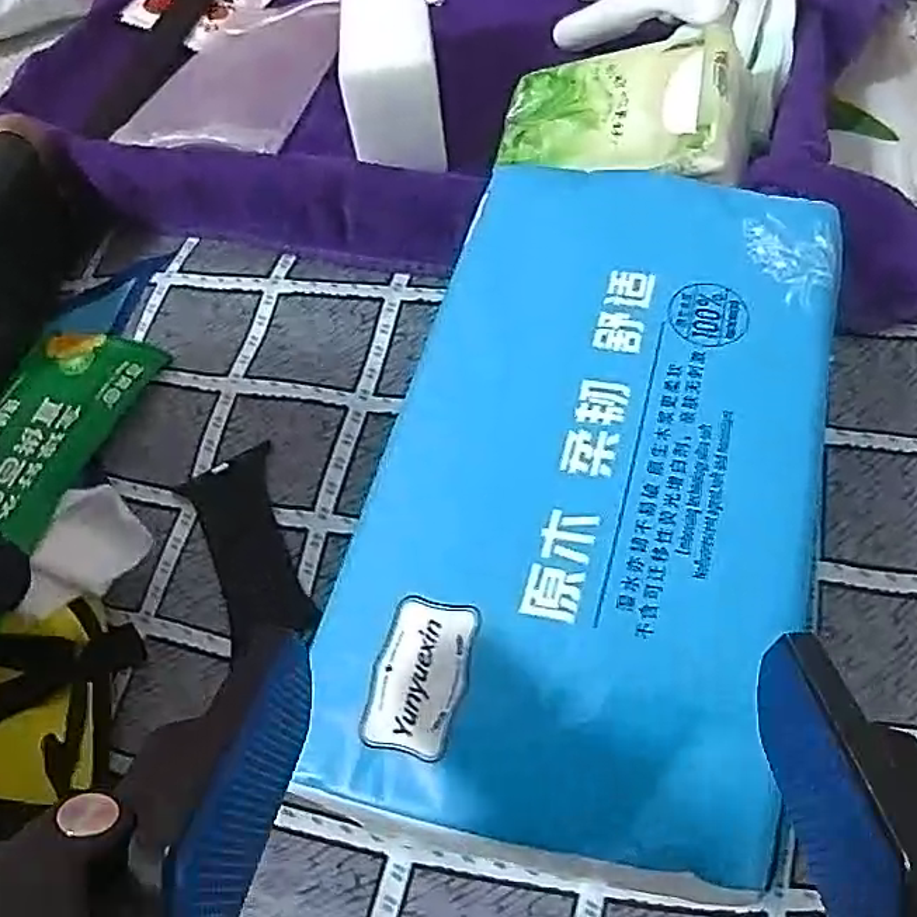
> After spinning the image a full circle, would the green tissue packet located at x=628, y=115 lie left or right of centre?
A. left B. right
B.
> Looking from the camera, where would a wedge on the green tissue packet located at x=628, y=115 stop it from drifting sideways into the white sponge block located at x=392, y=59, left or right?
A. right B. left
B.
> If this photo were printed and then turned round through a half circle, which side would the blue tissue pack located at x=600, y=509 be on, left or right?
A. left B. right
A.
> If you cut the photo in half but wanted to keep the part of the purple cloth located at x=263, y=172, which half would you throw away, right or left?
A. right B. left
A.
